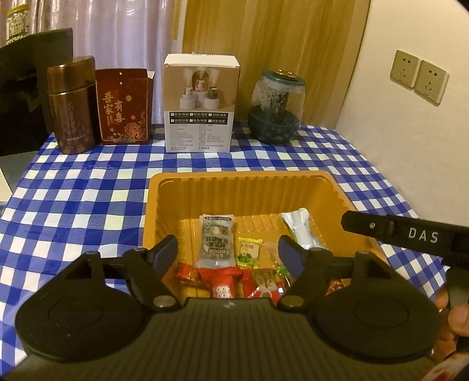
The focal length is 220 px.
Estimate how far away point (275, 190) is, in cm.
32.2
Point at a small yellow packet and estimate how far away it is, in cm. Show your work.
Position in the image: (248, 257)
Edge pixels: (239, 251), (259, 254)
Size in the image = sqrt((259 - 239)^2 + (254 - 251)^2) = 20 px
Physical size: about 2.6 cm
Depth = focal length * physical size / size in the image = 220 * 2.6 / 20 = 28.6 cm
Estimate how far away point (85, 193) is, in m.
0.312
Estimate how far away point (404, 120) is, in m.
0.403
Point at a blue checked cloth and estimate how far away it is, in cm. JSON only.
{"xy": [70, 205], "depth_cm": 28.7}
